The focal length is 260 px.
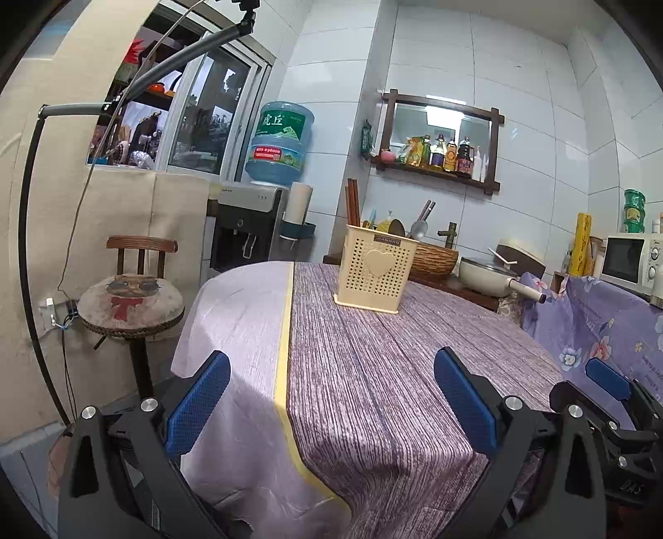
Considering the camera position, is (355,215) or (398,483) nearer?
(398,483)

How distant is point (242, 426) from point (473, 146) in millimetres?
1514

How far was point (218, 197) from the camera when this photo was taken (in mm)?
1013

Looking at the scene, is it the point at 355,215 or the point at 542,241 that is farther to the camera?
the point at 542,241

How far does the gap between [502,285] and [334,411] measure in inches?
36.87

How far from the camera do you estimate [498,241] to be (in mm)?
1211

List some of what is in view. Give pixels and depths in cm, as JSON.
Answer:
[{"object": "wooden stool", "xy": [131, 305], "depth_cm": 46.2}, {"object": "purple striped cloth", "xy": [373, 365], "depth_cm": 29.3}, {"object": "cream perforated utensil holder", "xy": [375, 270], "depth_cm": 47.4}]

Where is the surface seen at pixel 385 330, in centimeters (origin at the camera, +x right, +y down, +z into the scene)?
(8.8, 8.6, 40.8)

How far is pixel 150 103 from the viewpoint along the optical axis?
0.679 meters

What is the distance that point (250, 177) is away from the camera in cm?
107.6

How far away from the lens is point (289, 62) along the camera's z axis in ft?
3.588

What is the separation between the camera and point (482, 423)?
0.062 m

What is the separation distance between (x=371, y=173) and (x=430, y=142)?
40.8cm

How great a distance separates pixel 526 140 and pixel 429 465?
1709 millimetres

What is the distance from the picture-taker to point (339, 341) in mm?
340

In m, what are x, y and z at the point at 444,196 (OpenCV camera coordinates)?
(0.639, -0.462, 1.290)

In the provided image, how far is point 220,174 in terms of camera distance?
105.2 centimetres

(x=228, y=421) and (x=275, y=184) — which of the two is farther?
(x=275, y=184)
